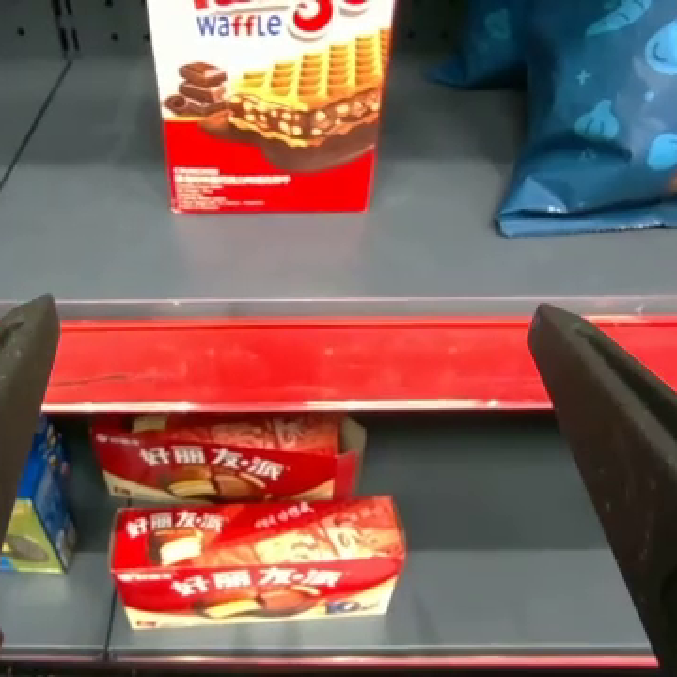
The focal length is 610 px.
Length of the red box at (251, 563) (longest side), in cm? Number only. 23.9
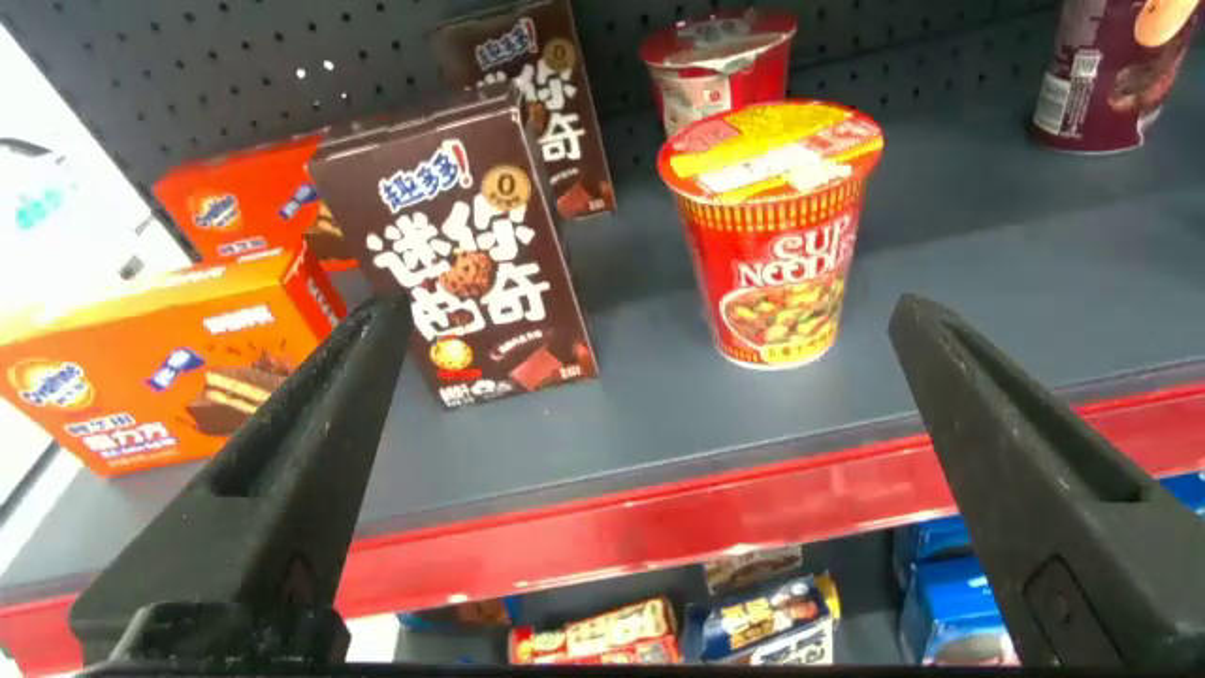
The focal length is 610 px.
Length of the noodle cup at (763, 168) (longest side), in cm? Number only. 12.1
